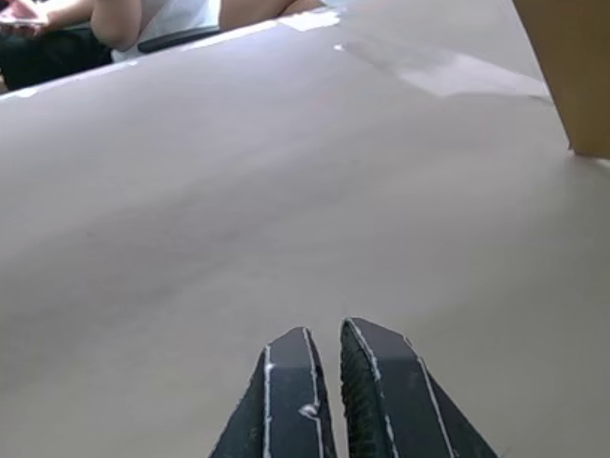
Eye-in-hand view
Measured from the camera, the spot at pixel x=398, y=197 is 10.5 in away.
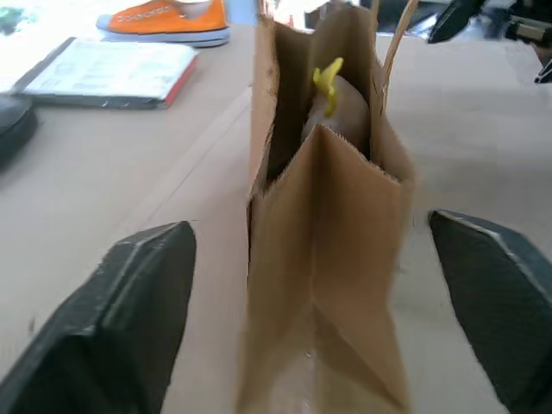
Measured from the camera, the spot at pixel x=120, y=226 is 10.8 in away.
